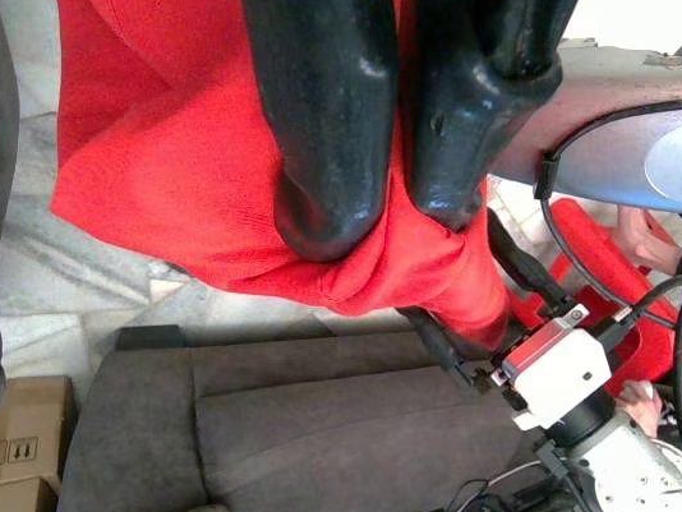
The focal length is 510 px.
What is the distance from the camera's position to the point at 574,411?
26.4 centimetres

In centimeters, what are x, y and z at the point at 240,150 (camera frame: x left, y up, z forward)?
(1.9, 2.0, 9.6)

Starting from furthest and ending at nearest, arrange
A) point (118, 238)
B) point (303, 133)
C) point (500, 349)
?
point (500, 349) → point (118, 238) → point (303, 133)

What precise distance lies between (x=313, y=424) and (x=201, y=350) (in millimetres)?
291

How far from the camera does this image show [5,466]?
961mm

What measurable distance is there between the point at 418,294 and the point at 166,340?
1.066 m

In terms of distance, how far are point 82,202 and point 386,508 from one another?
1.049m

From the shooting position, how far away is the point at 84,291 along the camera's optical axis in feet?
3.273

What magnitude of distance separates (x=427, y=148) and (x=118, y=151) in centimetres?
7.1

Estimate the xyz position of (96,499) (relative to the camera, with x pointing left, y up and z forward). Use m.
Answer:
(0.399, -0.398, 0.817)

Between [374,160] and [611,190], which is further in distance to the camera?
[611,190]

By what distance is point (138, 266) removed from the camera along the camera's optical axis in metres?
0.998

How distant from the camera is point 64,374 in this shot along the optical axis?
3.671 ft

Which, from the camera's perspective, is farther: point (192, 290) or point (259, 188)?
point (192, 290)

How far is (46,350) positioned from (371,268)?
117.4 centimetres

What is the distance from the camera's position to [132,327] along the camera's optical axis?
1.082 meters

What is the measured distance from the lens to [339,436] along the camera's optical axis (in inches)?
37.60

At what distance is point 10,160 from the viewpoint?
62.5 centimetres

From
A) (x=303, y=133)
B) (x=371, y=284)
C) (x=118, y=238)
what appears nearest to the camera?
(x=303, y=133)

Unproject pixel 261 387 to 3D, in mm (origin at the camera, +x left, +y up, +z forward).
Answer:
(161, -268, 1026)

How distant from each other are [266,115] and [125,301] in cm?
107.6

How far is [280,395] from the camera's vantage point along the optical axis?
3.282 feet
